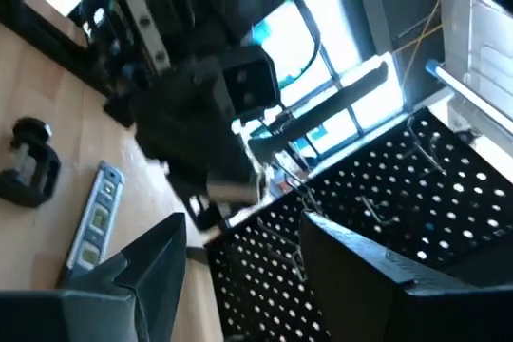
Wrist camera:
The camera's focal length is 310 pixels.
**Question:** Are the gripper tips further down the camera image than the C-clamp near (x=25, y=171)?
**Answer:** Yes.

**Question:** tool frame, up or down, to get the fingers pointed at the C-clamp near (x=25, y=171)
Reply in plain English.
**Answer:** In the gripper frame, pointing straight at the C-clamp near (x=25, y=171) requires the gripper to move down.

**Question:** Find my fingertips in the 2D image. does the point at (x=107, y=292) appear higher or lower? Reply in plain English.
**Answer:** In the 2D image, the point at (x=107, y=292) appears lower than the fingertips.

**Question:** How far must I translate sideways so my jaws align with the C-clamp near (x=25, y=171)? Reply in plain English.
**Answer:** To be in line with the C-clamp near (x=25, y=171), the fingertips should slide 22.6 centimeters left.

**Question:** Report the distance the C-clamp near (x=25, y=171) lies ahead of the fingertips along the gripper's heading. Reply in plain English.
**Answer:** The C-clamp near (x=25, y=171) lies ahead of the gripper tips, along the gripper axis, by 22.6 centimeters.

